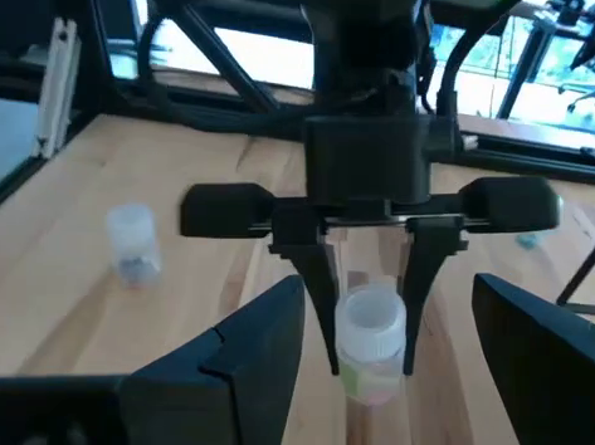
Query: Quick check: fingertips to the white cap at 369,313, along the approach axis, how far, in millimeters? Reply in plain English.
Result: Only counting the approach direction, the white cap at 369,313 is forward of the fingertip plane by 66 mm.
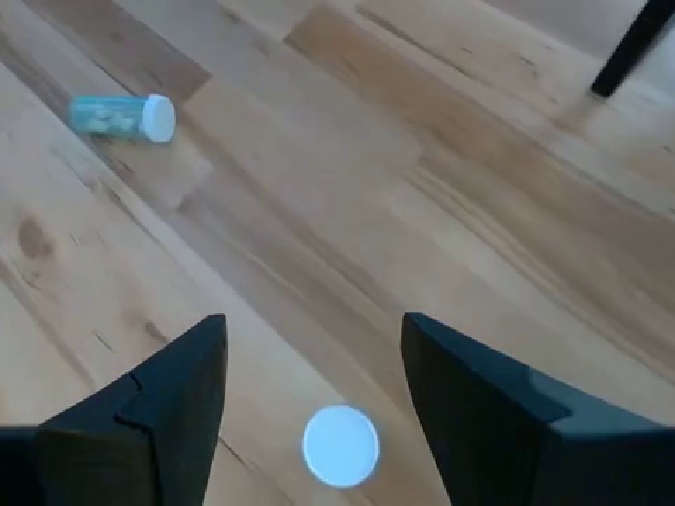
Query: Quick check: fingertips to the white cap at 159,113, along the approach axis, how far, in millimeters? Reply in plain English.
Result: Only counting the approach direction, the white cap at 159,113 is forward of the fingertip plane by 184 mm.
